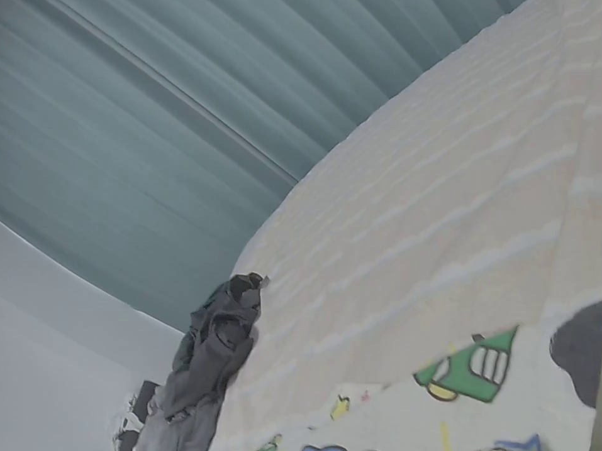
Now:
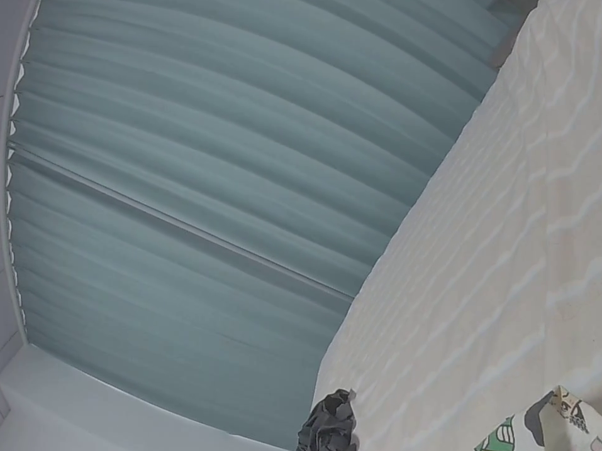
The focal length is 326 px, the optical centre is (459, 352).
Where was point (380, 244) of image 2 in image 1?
[345, 128]
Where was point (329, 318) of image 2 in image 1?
[266, 199]
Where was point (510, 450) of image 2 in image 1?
[489, 394]
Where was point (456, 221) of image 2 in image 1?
[446, 107]
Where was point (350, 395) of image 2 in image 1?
[262, 281]
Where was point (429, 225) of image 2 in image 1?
[410, 111]
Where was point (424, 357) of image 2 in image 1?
[361, 245]
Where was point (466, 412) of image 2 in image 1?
[402, 320]
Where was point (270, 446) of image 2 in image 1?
[168, 327]
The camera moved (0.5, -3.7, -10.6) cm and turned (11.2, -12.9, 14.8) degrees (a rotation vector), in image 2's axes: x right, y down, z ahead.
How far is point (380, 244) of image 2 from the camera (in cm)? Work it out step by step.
Same point in image 1: (345, 128)
Lens distortion: too large to triangulate
Depth by eye ~ 158.0 cm
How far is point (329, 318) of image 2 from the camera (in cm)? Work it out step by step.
Same point in image 1: (266, 199)
Lens distortion: too large to triangulate
Depth by eye ~ 179.1 cm
